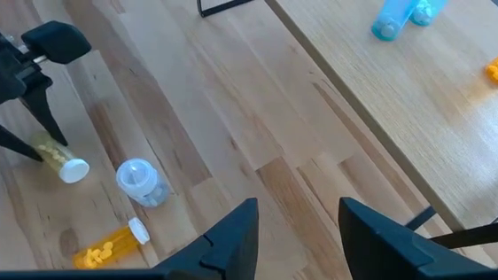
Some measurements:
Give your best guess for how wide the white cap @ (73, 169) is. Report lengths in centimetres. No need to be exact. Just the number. 3
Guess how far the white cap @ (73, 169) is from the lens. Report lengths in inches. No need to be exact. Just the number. 12
